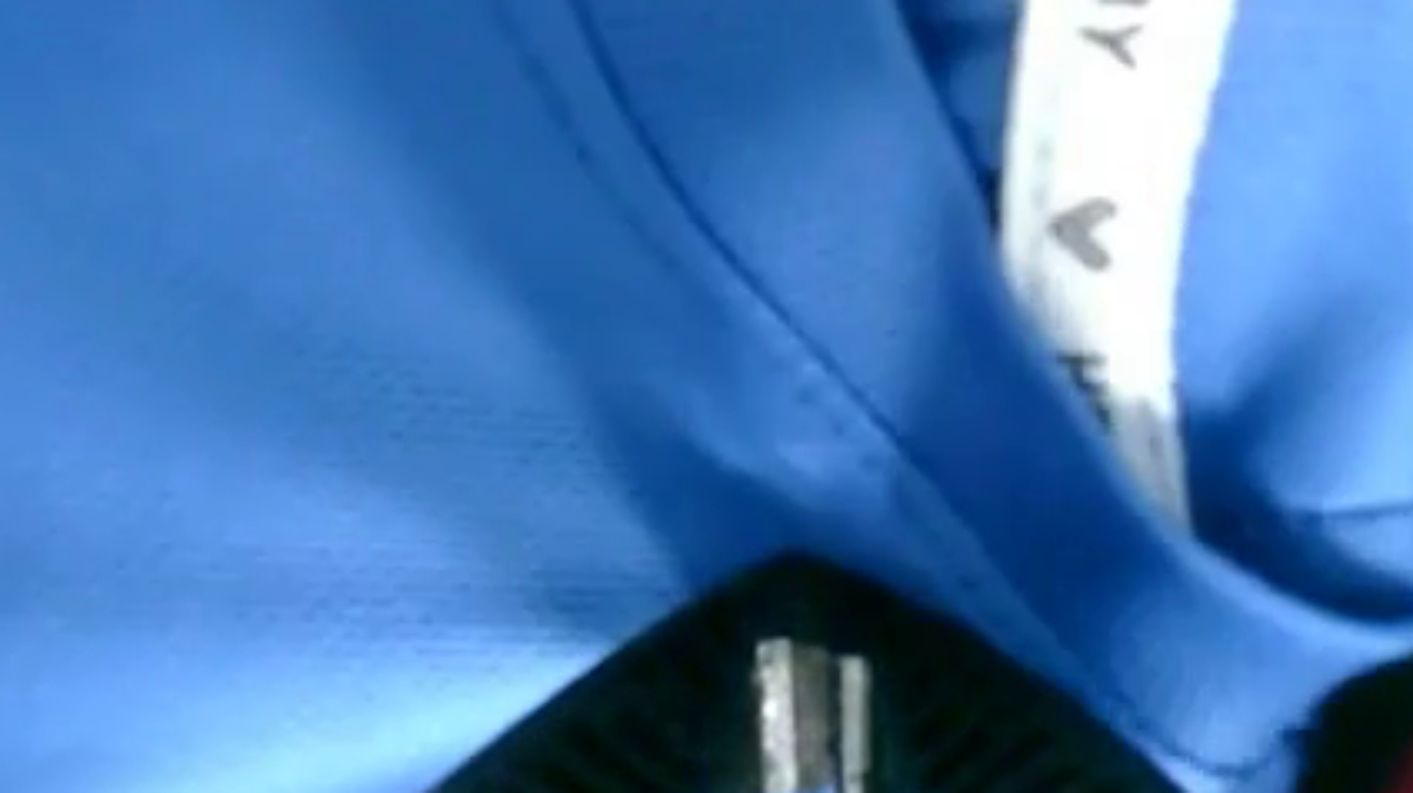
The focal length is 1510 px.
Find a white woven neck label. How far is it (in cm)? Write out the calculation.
Pixel: (1148, 21)
Endpoints: (1013, 56), (1214, 84)
Apparent size = √((1214 - 1013)² + (84 - 56)²) = 203 px
True size ≈ 1.5 cm
Distance from the camera = focal length · true size / apparent size = 1510 · 1.5 / 203 = 11.2 cm
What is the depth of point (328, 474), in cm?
12.7
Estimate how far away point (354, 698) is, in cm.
13.0
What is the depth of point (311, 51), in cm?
11.8
